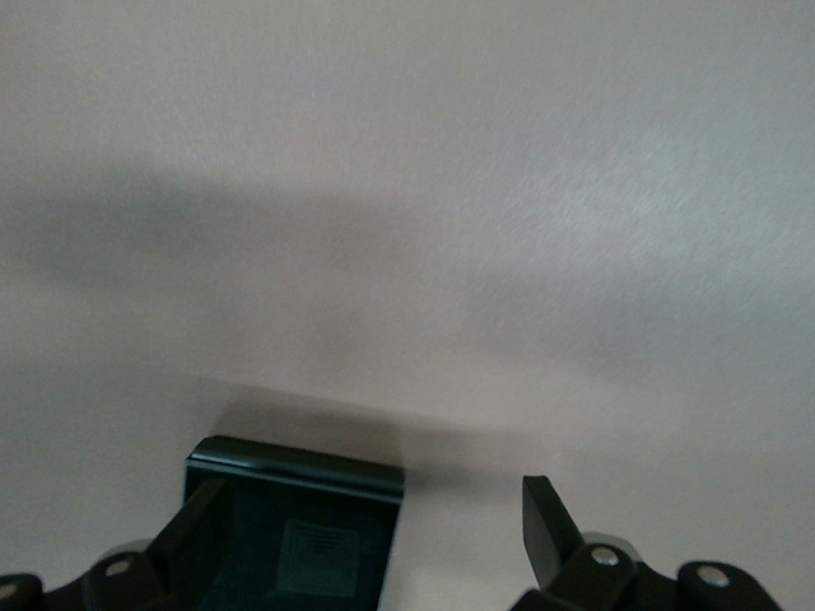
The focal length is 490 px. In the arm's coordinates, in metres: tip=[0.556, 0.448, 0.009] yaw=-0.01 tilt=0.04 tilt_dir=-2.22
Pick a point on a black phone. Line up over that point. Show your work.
Black phone: pixel (299, 530)
Spot straight below the gripper: (378, 486)
Offset right in the picture ≈ -0.026 m
Offset up in the picture ≈ -0.012 m
Picture right, in the arm's axes = (cos(yaw), sin(yaw)) = (cos(-0.01), sin(-0.01)) = (1.000, -0.010)
Picture up, in the arm's axes = (-sin(yaw), cos(yaw)) = (0.010, 1.000)
Move = offset right × picture right + offset up × picture up = -0.026 × (1.000, -0.010) + (-0.012) × (0.010, 1.000) = (-0.026, -0.012) m
Target = tip + move = (0.556, 0.448) + (-0.026, -0.012) = (0.530, 0.436) m
Length of the move = √((-0.026)² + (-0.012)²) = 0.029 m
Lined up before moving (within 0.02 m)? 0.029 ≥ 0.02, so no
